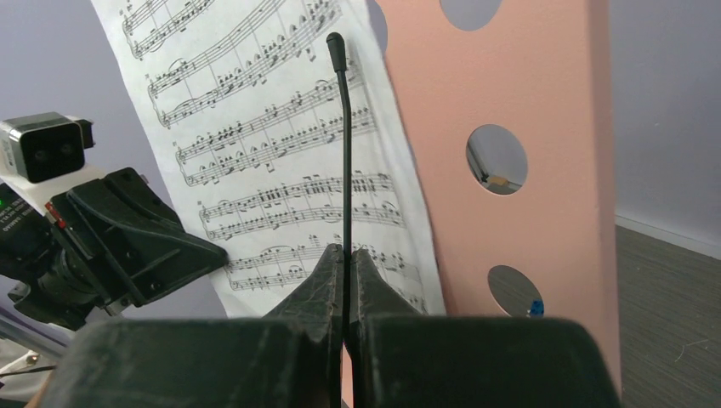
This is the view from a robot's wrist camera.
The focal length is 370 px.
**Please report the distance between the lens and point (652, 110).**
Estimated at 53.9 centimetres.

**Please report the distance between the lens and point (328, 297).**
Estimated at 9.1 centimetres.

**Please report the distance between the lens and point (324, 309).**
Estimated at 8.3 centimetres.

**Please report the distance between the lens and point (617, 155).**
Estimated at 64.4 centimetres.

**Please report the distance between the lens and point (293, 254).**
Estimated at 22.9 centimetres.

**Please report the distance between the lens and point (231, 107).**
Estimated at 20.4 centimetres.

